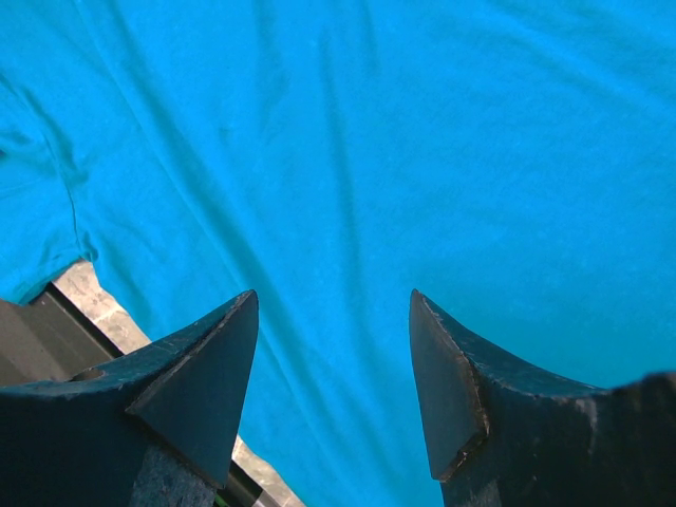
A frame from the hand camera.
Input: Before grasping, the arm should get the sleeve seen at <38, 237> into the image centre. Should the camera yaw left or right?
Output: left
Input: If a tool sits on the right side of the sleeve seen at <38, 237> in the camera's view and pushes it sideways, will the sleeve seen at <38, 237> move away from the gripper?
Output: yes
